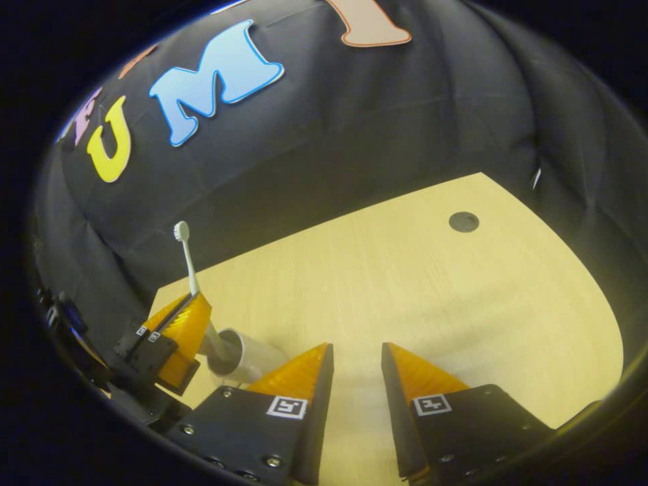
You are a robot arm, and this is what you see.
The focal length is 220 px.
### Report the point-to-point distance between the spot at (353, 230) and the white cylindrical cup @ (246, 355). Give it in inches. Return JSON.
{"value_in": 13.0}

### Tell me the distance from the camera to the spot at (353, 230). Give it in inches. Return JSON.
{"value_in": 17.4}

### What is the true 3D distance from the spot at (375, 258) to the spot at (421, 192)? Give it in inches. Return JSON.
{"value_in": 9.2}

### How much is the distance from the spot at (235, 286) to the spot at (241, 119)? Give it in inches. Return JSON.
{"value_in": 16.8}

